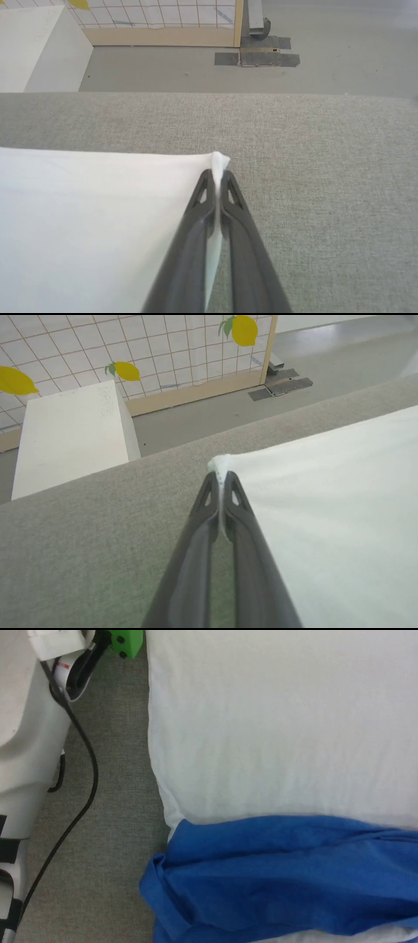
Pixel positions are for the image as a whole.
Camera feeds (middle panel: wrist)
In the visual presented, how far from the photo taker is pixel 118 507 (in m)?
0.146

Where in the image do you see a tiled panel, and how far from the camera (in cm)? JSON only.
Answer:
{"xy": [67, 345], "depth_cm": 46.1}

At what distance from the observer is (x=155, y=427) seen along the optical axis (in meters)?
0.678

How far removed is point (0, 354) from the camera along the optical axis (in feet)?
1.402

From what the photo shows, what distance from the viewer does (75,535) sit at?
0.445 ft

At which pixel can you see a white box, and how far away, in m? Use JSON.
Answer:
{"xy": [67, 433], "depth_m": 0.473}

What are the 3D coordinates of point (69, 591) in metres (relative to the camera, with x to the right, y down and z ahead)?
(-0.076, 0.066, 0.117)

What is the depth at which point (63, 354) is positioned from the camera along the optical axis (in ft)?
1.556

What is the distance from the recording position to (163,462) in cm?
16.9

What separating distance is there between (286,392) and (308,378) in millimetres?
136

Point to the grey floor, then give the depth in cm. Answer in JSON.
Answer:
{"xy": [350, 345], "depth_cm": 92.6}

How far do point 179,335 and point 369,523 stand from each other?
1.898 feet

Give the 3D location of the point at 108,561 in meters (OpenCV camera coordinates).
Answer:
(-0.058, 0.052, 0.125)

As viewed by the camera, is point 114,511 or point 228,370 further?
point 228,370

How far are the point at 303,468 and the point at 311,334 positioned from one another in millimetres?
1116

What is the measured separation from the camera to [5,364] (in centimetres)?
44.5

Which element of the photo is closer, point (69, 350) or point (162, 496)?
point (162, 496)

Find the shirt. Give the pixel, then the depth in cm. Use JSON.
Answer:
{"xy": [364, 497], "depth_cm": 15.0}

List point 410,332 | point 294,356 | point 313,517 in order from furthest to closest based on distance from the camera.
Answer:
point 410,332
point 294,356
point 313,517

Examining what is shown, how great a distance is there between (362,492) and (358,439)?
0.175 feet

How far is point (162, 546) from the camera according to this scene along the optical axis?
129 mm
